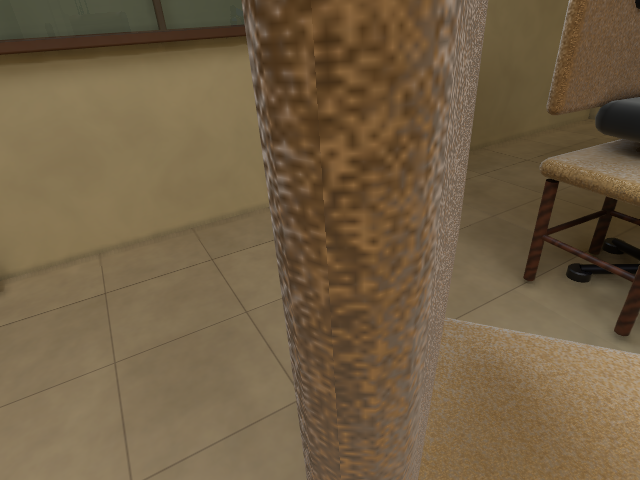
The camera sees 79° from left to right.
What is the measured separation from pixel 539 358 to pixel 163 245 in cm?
189.3

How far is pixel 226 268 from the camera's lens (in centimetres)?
182.3

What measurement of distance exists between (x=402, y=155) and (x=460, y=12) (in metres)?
0.044

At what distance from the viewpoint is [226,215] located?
2.305m

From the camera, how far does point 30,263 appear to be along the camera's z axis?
188.7cm

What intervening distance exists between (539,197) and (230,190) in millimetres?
1827

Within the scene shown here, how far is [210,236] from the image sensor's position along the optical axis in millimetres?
2121

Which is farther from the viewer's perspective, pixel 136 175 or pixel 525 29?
pixel 525 29

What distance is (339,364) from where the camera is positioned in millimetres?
141

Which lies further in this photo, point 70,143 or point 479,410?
point 70,143

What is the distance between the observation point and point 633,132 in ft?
4.062

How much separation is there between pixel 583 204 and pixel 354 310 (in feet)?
8.323

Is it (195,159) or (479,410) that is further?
(195,159)

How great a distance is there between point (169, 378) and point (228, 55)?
1.556 metres

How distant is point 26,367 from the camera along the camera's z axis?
1342mm

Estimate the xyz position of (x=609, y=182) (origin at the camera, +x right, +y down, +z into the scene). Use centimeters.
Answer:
(87.6, -17.4, 117.0)

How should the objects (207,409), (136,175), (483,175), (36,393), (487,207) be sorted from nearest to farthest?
1. (207,409)
2. (36,393)
3. (136,175)
4. (487,207)
5. (483,175)

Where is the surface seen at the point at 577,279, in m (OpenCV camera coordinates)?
(1.041, 0.160, 1.564)

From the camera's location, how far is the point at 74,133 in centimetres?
176.8

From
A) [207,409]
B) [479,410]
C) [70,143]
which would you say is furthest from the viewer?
[70,143]

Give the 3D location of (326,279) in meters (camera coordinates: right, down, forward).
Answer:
(0.002, 0.013, 0.123)

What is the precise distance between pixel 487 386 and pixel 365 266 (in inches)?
20.13

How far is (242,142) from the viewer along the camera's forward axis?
2178 millimetres
